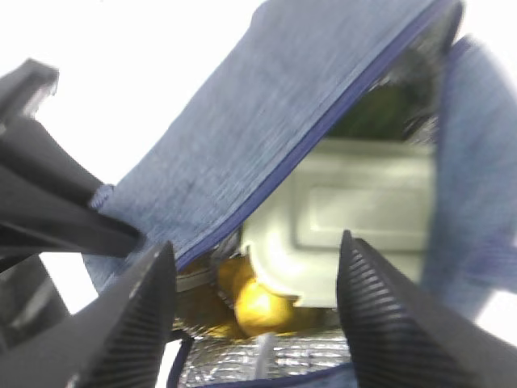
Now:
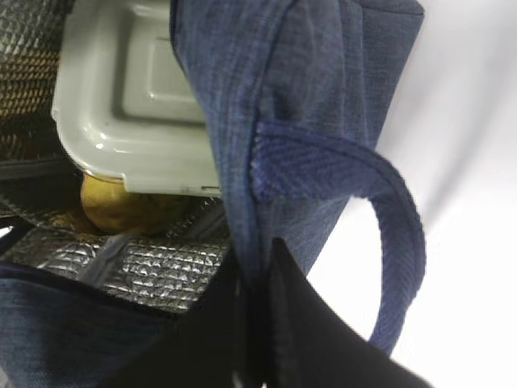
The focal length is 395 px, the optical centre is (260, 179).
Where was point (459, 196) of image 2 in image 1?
out of view
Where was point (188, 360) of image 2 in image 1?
on the gripper
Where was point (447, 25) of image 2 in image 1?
out of view
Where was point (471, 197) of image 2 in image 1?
out of view
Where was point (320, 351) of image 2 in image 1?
on the gripper
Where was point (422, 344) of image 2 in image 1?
out of view
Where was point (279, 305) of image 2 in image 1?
on the gripper
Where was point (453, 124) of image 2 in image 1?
out of view
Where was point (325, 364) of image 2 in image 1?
on the gripper
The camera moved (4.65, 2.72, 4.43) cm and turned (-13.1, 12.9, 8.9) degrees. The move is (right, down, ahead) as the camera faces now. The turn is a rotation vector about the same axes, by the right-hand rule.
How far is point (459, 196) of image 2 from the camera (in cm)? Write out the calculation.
Same point in image 1: out of view, so can't triangulate
Depth ≈ 23.1 cm
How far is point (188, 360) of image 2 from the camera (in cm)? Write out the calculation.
Same point in image 1: it moves with the camera, so can't triangulate
Depth ≈ 6.3 cm
